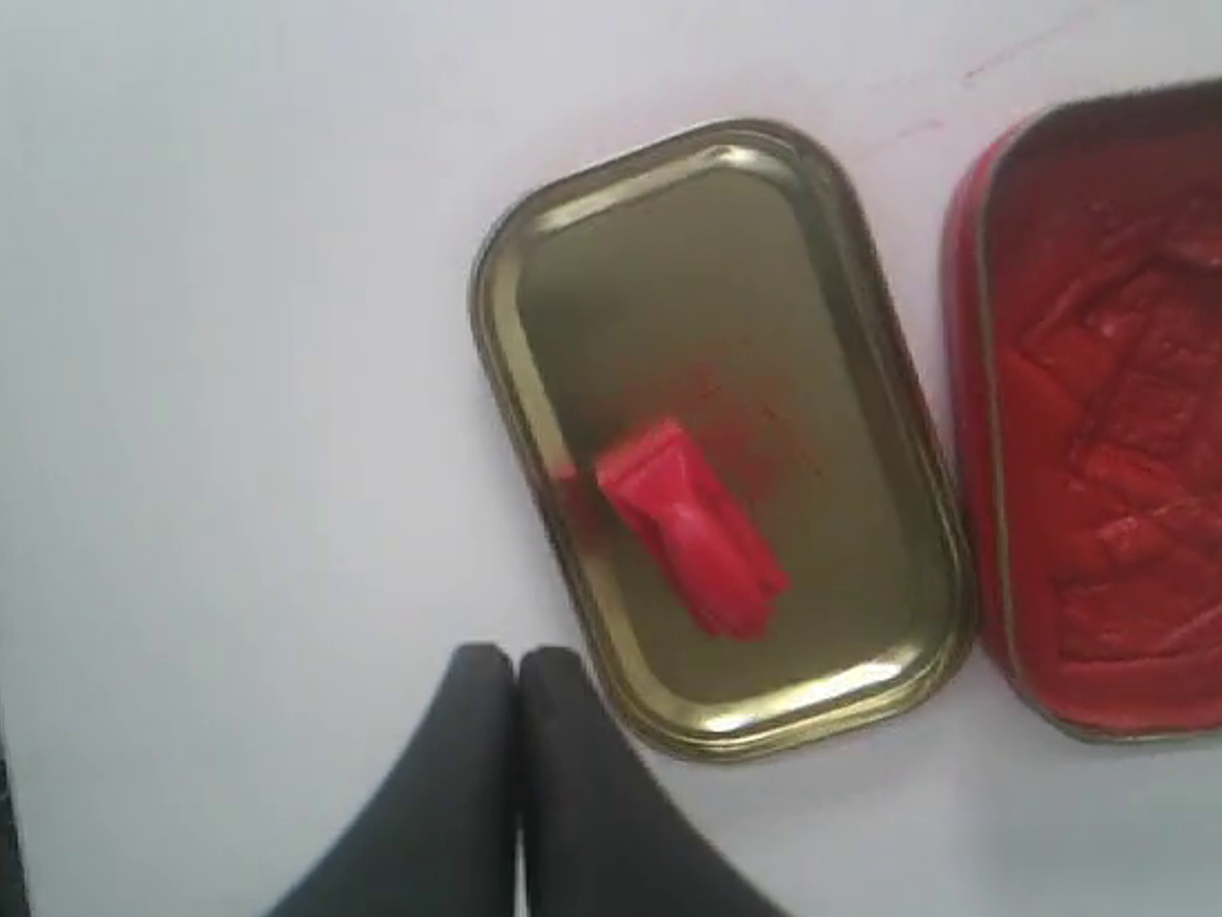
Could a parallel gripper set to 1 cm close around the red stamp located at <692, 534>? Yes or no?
No.
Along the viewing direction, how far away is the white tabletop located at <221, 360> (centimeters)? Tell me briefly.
Measured from the camera, the white tabletop located at <221, 360> is 26.3 cm away.
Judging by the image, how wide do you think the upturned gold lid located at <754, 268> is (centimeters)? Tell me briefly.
The true width of the upturned gold lid located at <754, 268> is 9.0 cm.
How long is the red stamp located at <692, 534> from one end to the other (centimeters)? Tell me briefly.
The physical length of the red stamp located at <692, 534> comes to roughly 5.4 cm.
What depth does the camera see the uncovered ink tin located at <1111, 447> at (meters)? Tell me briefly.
The camera sees the uncovered ink tin located at <1111, 447> at a depth of 0.247 m.
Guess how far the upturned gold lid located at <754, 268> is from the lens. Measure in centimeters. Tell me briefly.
The distance from the camera to the upturned gold lid located at <754, 268> is 25.2 cm.
